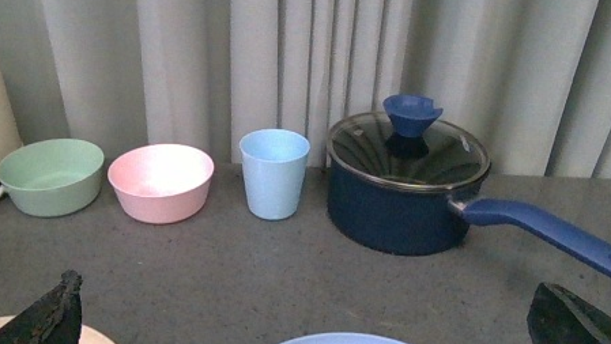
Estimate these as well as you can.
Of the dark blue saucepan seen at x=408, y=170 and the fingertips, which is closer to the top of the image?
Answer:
The dark blue saucepan seen at x=408, y=170 is closer to the top edge than the fingertips.
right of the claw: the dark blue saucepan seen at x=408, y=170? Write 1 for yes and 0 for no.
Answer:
1
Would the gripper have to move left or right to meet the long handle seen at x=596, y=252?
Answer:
Easy: right.
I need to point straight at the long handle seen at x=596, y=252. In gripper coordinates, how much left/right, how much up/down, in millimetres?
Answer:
Go 252 millimetres right and 187 millimetres down.
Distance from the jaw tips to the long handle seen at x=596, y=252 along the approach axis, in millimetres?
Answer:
253 millimetres or so.
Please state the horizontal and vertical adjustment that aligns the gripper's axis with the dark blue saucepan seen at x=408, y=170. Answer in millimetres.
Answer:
You'd move 138 millimetres right and 188 millimetres down.
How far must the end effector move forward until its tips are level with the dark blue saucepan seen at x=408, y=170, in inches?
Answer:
15.0 inches in the pointing direction.
